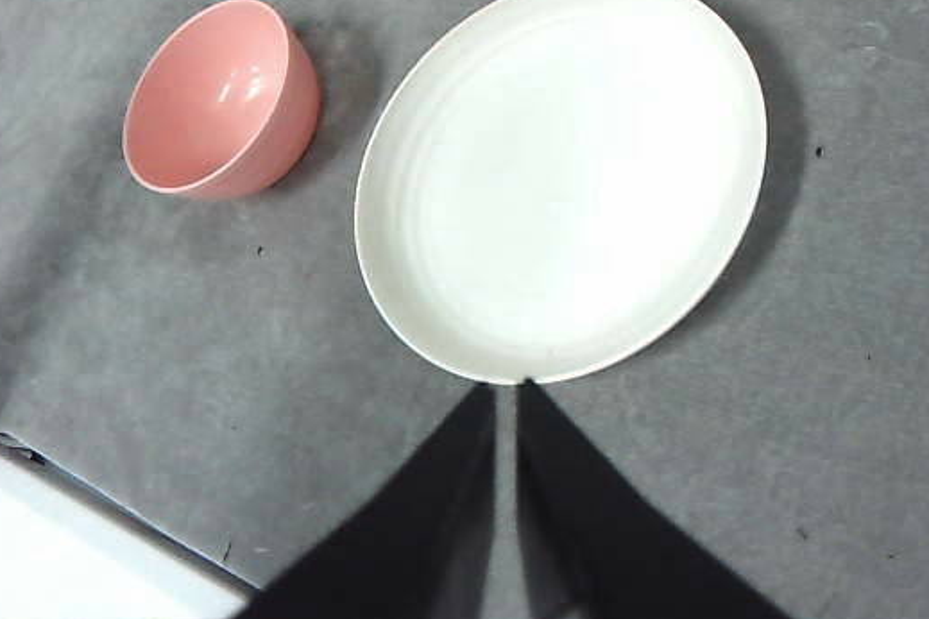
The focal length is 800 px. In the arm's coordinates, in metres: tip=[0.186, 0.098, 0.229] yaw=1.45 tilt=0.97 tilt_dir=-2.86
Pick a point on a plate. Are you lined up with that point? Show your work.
Plate: pixel (562, 176)
Where the gripper would land if lowered straight down: (797, 544)
Error right in the picture ≈ -0.075 m
Error up in the picture ≈ 0.162 m
Picture right, in the arm's axes = (cos(yaw), sin(yaw)) = (cos(1.45), sin(1.45)) = (0.121, 0.993)
Picture up, in the arm's axes = (-sin(yaw), cos(yaw)) = (-0.993, 0.121)
Move = error right · picture right + error up · picture up = -0.075 · (0.121, 0.993) + 0.162 · (-0.993, 0.121) = (-0.170, -0.055) m
New position = tip + move = (0.186, 0.098) + (-0.170, -0.055) = (0.016, 0.043) m
Length of the move = √((-0.170)² + (-0.055)²) = 0.179 m
Lined up (within 0.02 m)? 0.179 ≥ 0.02, so no
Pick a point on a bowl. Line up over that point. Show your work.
Bowl: pixel (224, 104)
Where the gripper would land if lowered straight down: (797, 544)
Error right in the picture ≈ -0.292 m
Error up in the picture ≈ 0.263 m
Picture right, in the arm's axes = (cos(yaw), sin(yaw)) = (cos(1.45), sin(1.45)) = (0.121, 0.993)
Picture up, in the arm's axes = (-sin(yaw), cos(yaw)) = (-0.993, 0.121)
Move = error right · picture right + error up · picture up = -0.292 · (0.121, 0.993) + 0.263 · (-0.993, 0.121) = (-0.296, -0.258) m
New position = tip + move = (0.186, 0.098) + (-0.296, -0.258) = (-0.110, -0.160) m
Length of the move = √((-0.296)² + (-0.258)²) = 0.393 m
Lined up before moving (within 0.02 m)? 0.393 ≥ 0.02, so no
